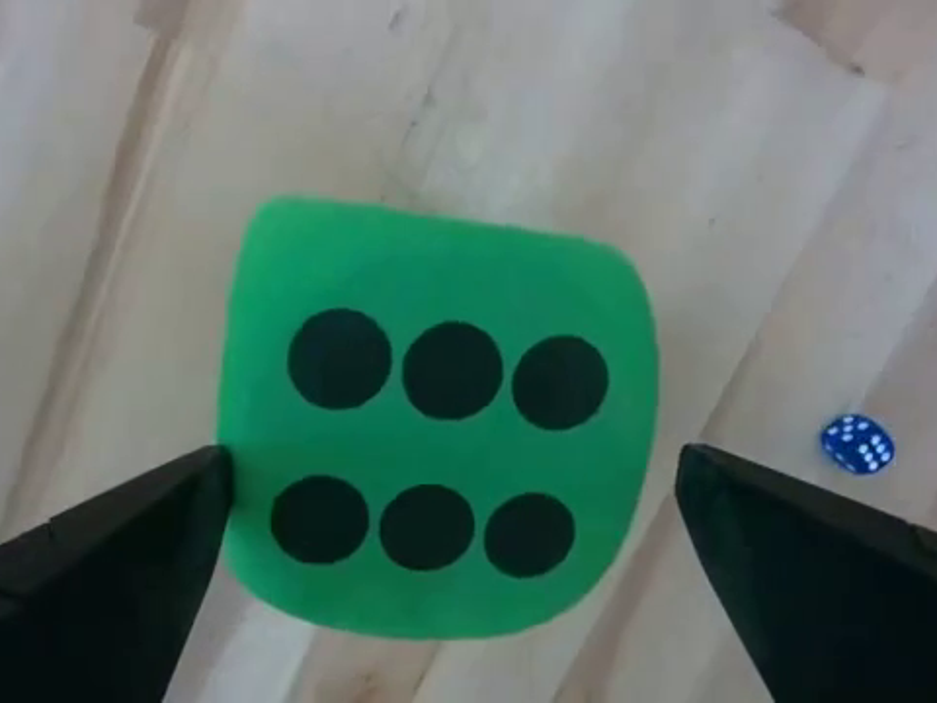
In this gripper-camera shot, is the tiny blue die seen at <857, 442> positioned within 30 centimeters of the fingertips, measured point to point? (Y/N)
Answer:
Y
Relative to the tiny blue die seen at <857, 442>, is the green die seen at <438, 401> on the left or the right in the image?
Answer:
left
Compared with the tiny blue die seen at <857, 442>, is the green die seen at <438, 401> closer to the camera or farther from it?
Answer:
closer
